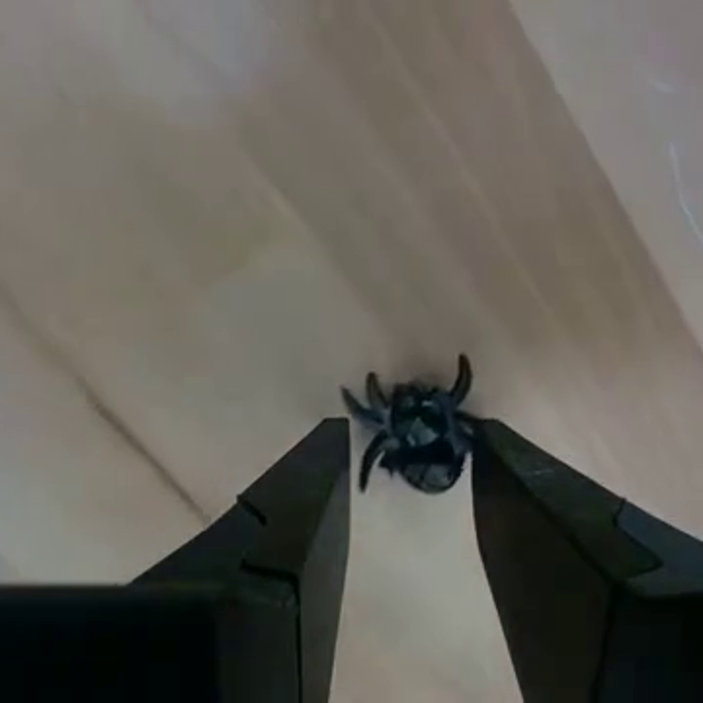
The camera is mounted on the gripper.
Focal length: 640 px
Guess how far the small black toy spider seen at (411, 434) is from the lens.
Roughly 0.114 m from the viewpoint.
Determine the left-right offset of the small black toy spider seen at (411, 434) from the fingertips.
Approximately 0.002 m left.
